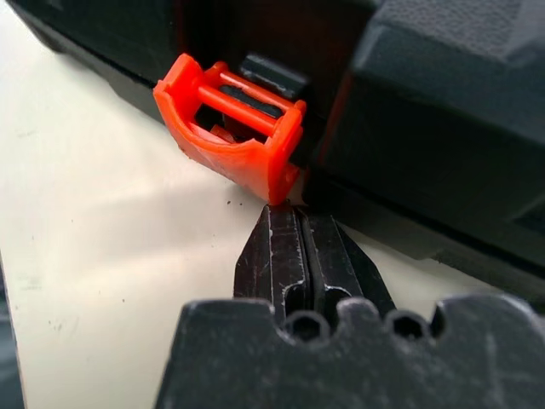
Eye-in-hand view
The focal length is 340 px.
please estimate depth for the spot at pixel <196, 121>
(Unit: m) 0.072 metres
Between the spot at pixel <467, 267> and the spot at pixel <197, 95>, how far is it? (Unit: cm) 7.4 centimetres
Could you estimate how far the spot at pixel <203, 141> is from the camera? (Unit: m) 0.066 metres
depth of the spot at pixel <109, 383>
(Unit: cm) 8.6 centimetres
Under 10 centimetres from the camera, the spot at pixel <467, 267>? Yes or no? Yes
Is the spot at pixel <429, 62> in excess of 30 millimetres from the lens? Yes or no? Yes
